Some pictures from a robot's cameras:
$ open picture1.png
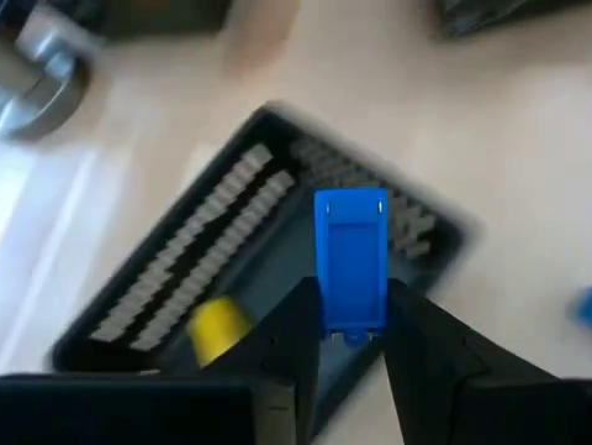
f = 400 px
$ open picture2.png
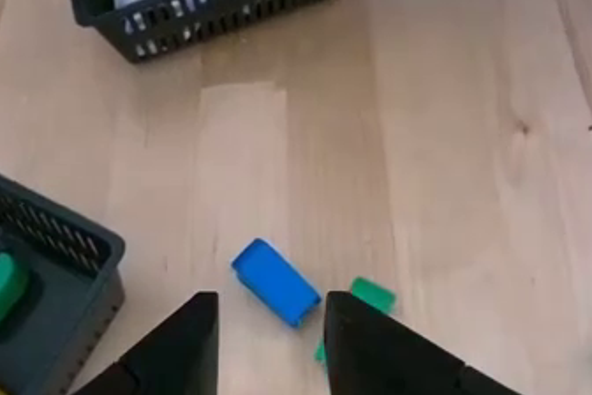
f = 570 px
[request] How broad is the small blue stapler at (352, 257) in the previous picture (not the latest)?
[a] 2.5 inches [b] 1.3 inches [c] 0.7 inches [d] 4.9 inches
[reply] [c]
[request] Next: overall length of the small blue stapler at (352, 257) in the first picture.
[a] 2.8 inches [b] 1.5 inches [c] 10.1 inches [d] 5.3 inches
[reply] [b]
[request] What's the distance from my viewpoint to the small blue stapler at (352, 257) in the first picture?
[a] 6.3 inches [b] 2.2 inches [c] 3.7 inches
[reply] [c]
